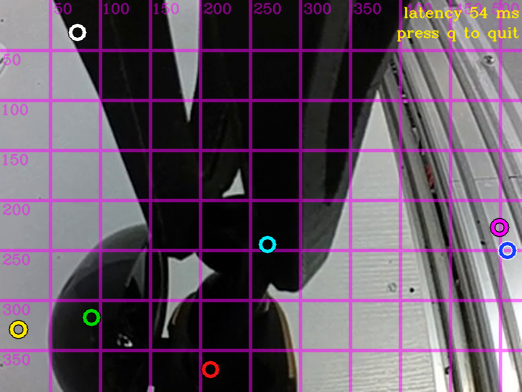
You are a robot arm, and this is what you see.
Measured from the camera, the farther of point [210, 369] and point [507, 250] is point [507, 250].
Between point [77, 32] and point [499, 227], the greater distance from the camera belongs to point [499, 227].
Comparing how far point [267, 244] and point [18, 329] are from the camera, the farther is point [18, 329].
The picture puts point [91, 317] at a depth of 7.2 cm.
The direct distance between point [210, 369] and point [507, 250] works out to 28.8 cm.
